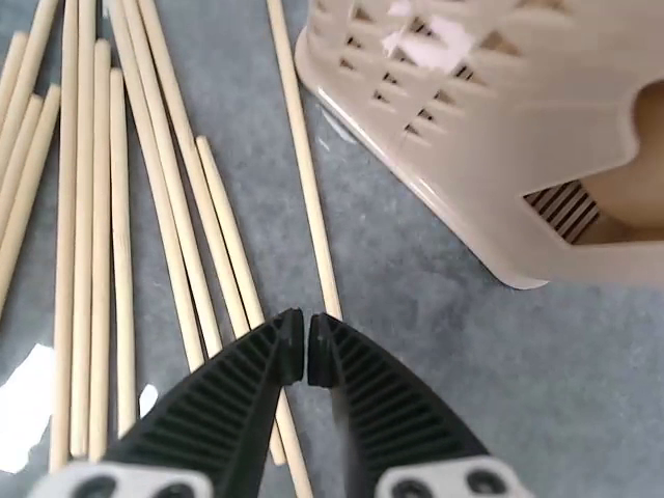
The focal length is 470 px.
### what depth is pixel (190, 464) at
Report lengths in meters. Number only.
0.079

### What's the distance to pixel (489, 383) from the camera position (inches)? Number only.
7.7

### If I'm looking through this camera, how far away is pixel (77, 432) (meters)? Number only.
0.167

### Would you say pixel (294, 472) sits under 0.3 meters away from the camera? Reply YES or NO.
YES.

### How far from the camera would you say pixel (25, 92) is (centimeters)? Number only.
17.0

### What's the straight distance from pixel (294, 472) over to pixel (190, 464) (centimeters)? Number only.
11.2

